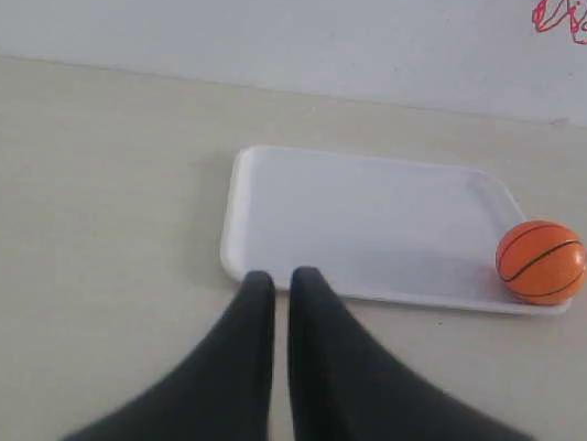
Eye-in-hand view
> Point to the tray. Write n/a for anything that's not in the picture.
[361, 224]
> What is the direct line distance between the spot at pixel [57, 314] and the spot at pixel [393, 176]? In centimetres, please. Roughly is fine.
33
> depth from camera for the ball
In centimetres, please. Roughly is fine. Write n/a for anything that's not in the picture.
38
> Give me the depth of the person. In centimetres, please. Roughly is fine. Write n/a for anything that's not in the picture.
n/a
